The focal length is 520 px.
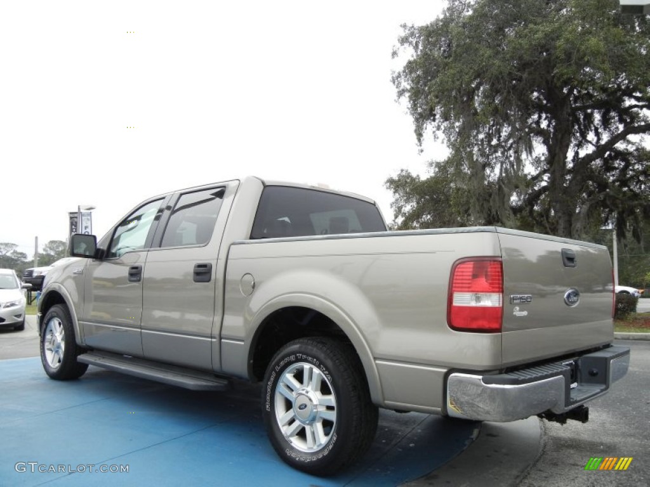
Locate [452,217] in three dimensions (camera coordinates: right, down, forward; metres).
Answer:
(5.60, -1.15, 22.84)

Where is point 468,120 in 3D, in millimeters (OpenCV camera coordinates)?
(4406, -3764, 16000)

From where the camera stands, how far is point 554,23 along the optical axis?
1380cm

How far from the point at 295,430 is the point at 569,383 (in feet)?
5.38

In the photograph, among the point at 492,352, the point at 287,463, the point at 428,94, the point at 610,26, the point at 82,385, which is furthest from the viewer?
the point at 428,94

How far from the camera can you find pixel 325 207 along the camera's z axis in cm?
463

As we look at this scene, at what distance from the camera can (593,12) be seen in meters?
13.1

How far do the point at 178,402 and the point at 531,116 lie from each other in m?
16.1

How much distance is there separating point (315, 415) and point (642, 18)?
50.1ft

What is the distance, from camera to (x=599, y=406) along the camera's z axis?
5.03 m

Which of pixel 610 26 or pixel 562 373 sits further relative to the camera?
pixel 610 26

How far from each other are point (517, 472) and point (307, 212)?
2.47 meters

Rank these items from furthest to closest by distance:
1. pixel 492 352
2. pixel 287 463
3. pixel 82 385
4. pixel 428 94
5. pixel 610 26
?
pixel 428 94 → pixel 610 26 → pixel 82 385 → pixel 287 463 → pixel 492 352

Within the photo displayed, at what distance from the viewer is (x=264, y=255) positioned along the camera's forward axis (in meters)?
3.56

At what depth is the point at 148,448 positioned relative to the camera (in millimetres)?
3656

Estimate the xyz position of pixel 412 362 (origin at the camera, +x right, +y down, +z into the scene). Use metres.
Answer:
(0.46, 0.63, 2.75)

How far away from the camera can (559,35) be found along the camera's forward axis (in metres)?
13.7

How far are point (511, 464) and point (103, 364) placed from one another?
11.4ft

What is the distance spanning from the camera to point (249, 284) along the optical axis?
360 cm

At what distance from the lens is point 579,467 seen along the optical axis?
341 centimetres

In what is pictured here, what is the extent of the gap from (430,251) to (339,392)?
3.20 feet

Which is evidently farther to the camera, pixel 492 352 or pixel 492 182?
pixel 492 182

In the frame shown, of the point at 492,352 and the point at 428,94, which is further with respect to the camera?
the point at 428,94
